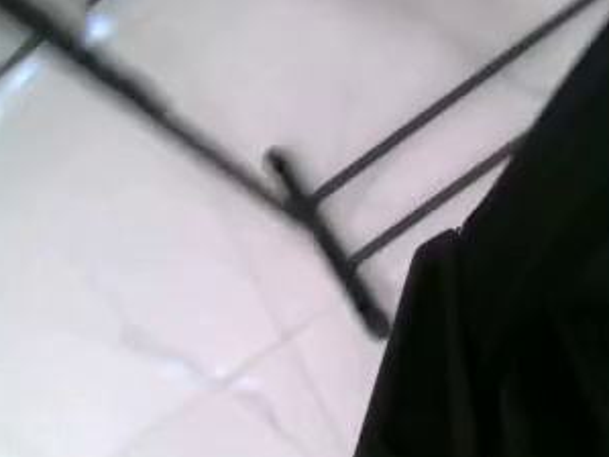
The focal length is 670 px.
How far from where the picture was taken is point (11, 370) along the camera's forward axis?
4.101ft

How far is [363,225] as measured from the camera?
3.565ft

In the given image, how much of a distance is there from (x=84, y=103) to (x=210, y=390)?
652 mm

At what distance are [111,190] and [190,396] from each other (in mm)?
432

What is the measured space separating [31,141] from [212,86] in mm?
390

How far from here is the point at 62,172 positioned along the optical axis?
1355mm

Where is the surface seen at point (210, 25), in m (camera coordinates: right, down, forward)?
(-0.172, -0.388, 1.336)

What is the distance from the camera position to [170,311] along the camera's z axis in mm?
1172

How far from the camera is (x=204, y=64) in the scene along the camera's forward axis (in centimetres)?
131.8

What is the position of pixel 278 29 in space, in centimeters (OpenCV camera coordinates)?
(-4.3, -37.0, 128.1)

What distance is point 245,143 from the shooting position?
4.050 feet

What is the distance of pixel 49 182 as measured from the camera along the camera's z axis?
135.8cm

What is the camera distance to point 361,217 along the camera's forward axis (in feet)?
3.59

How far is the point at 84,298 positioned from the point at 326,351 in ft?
1.56

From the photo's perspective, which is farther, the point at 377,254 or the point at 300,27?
the point at 300,27

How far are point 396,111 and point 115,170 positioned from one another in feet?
1.79

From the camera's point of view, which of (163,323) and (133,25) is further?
(133,25)

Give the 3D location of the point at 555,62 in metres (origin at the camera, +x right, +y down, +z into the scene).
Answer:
(0.413, -0.274, 1.053)

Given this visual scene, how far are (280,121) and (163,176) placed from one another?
23.9 cm

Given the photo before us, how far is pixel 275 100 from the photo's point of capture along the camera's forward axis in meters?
1.24
